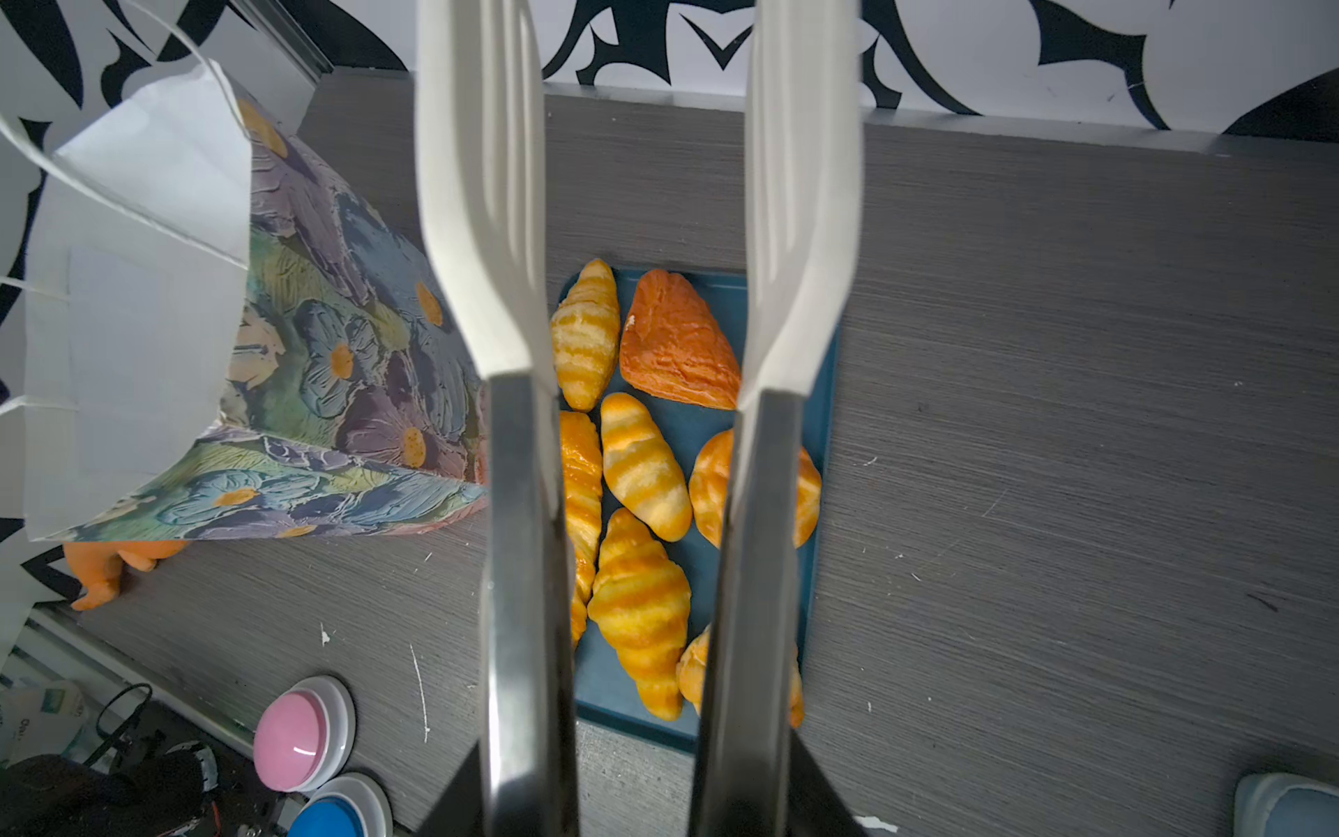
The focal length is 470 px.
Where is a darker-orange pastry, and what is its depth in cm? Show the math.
Location: (676, 356)
Opposite edges: (673, 399), (695, 290)
Span in the image = sqrt((695 - 673)^2 + (399 - 290)^2) = 111 px
True span: about 9.2 cm
Depth = focal length * true span / span in the image = 470 * 9.2 / 111 = 39.0 cm
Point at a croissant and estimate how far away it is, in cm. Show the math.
Location: (644, 475)
Opposite edges: (604, 401), (678, 540)
Span in the image = sqrt((678 - 604)^2 + (540 - 401)^2) = 157 px
True span: about 12.9 cm
Depth = focal length * true span / span in the image = 470 * 12.9 / 157 = 38.6 cm
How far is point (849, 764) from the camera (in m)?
0.35
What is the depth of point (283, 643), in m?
0.47
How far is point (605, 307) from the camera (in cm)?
43.2
